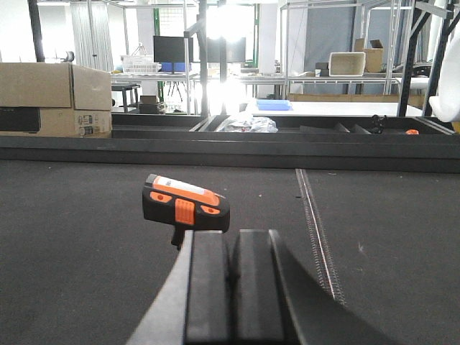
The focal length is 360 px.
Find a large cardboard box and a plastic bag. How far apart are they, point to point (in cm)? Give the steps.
Large cardboard box: pixel (67, 96), depth ≈ 107.7 cm
Plastic bag: pixel (241, 122), depth ≈ 176.9 cm
Offset across the image ≈ 54.4 cm
Depth offset = 176.9 − 107.7 = 69.2 cm
Straight-line distance = √(offset across the image² + depth offset²) = √(54.4² + 69.2²) = 88.0 cm
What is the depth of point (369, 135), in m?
1.237
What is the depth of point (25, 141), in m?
1.100
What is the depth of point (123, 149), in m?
1.076
